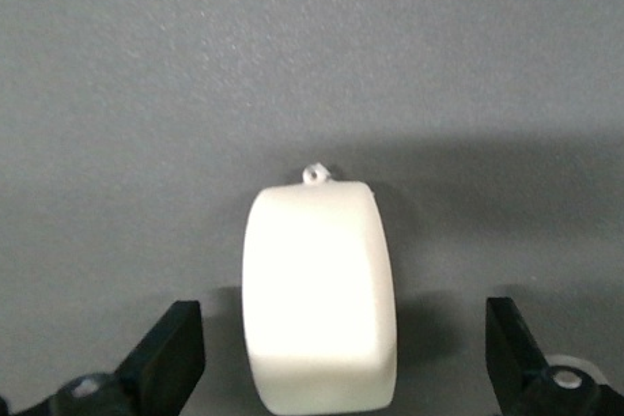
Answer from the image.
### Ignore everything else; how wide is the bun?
About 1.4 inches, judging by the image.

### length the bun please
Roughly 2.6 inches at its longest.

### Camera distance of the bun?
About 4.9 inches from the camera.

